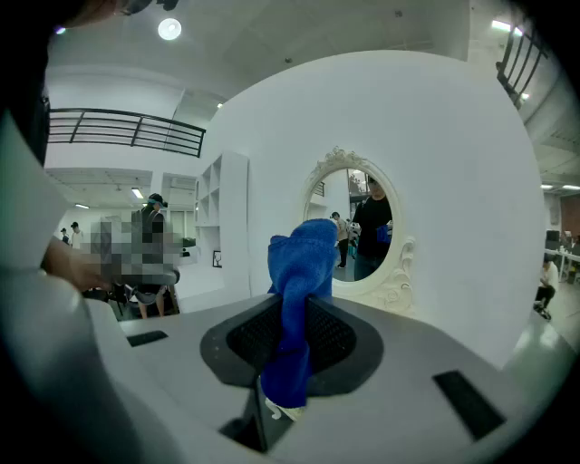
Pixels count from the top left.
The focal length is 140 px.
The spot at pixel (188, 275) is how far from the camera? about 46.8 in
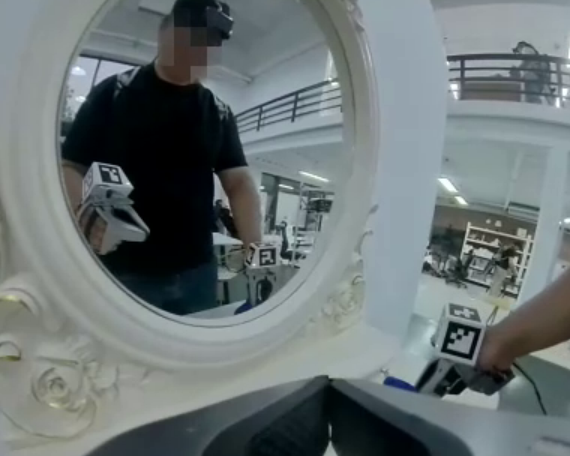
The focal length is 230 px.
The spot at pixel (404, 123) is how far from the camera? about 22.6 in
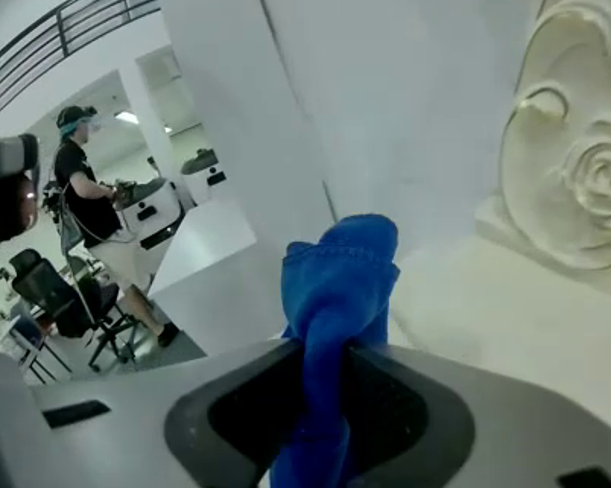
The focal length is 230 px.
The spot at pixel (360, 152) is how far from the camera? about 16.4 in
